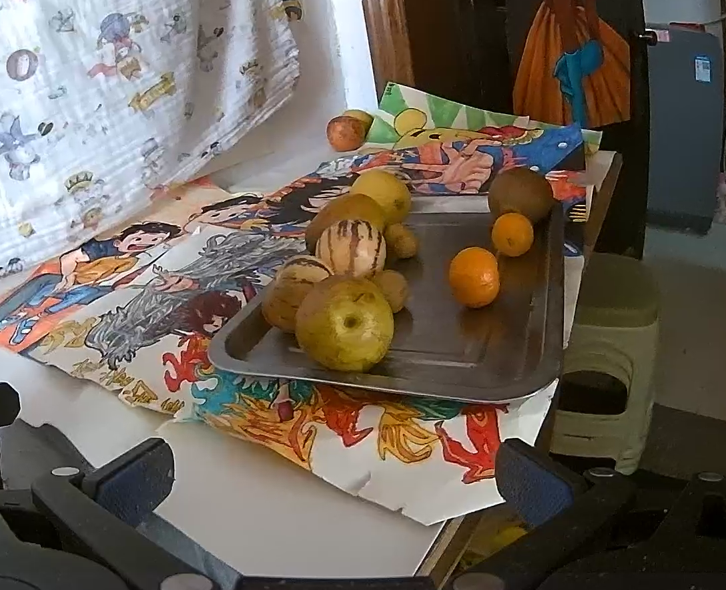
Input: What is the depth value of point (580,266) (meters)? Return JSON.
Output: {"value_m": 0.345}
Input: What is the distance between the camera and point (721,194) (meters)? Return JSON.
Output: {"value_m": 1.817}
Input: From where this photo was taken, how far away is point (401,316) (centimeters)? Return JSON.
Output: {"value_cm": 32.2}
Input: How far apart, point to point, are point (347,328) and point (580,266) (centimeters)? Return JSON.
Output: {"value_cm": 20.2}
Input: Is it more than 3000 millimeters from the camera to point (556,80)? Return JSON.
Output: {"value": false}
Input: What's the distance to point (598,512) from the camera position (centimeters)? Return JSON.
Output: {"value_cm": 6.9}
